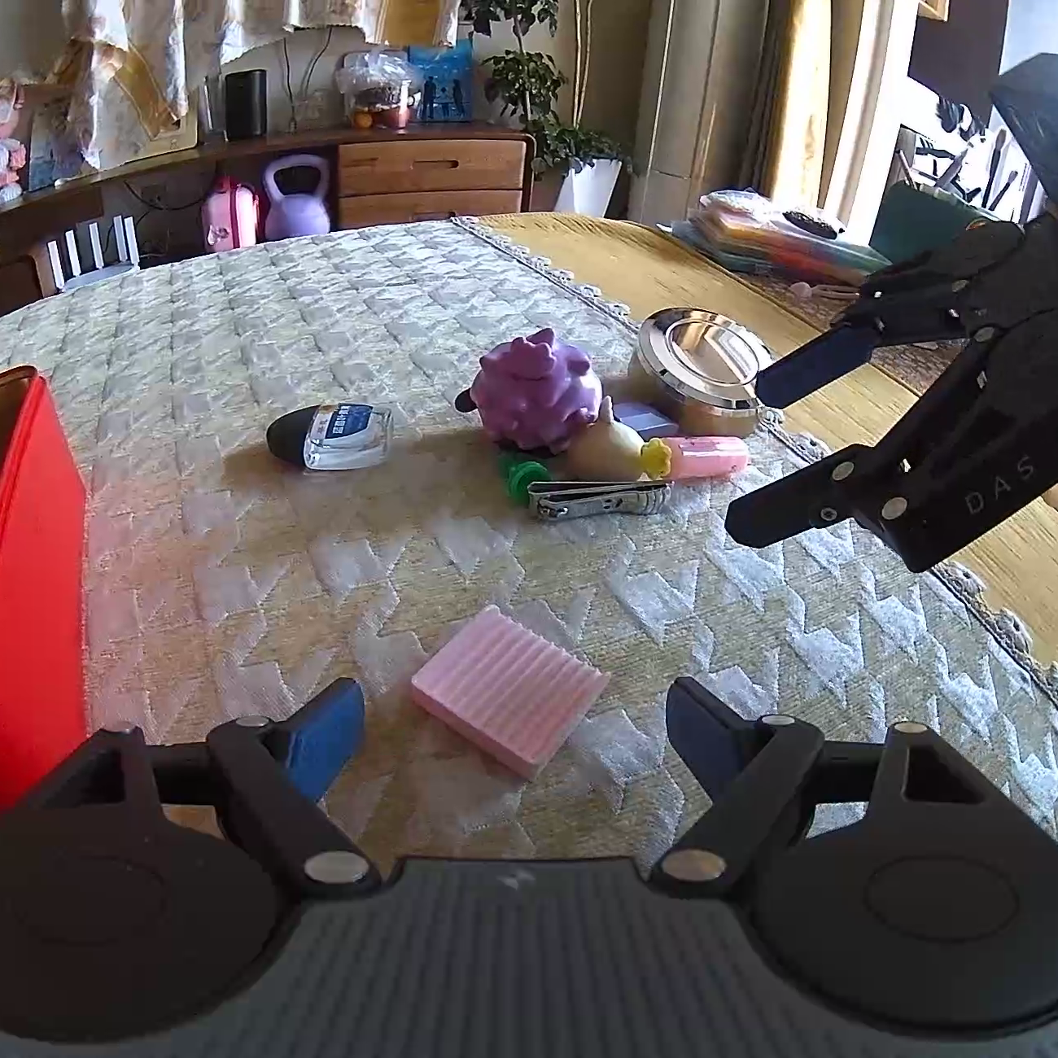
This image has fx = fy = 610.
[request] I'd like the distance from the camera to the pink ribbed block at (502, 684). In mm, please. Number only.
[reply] 167
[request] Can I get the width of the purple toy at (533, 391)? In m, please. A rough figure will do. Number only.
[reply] 0.05
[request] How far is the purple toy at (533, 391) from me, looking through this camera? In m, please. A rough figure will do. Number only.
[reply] 0.22
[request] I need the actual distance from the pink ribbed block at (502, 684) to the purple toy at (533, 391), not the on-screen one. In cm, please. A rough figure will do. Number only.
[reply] 11
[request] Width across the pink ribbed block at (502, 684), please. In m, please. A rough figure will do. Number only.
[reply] 0.04
